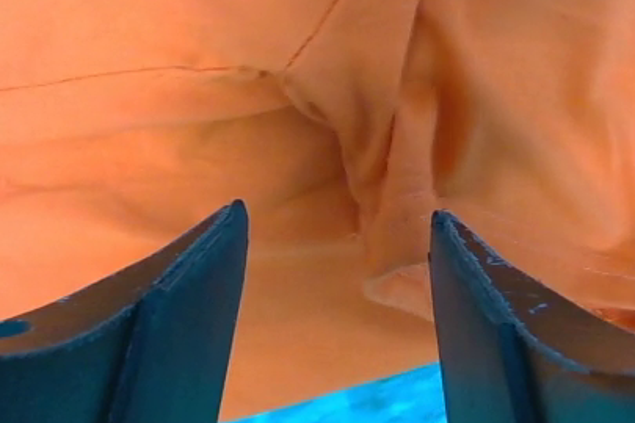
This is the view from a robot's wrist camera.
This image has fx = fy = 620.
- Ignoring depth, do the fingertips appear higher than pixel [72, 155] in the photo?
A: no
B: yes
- A
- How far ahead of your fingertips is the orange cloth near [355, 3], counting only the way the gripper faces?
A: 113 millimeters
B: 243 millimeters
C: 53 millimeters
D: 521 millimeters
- C
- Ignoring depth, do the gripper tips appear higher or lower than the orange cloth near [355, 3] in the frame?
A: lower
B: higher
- A
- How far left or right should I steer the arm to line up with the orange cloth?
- 3 millimeters to the right
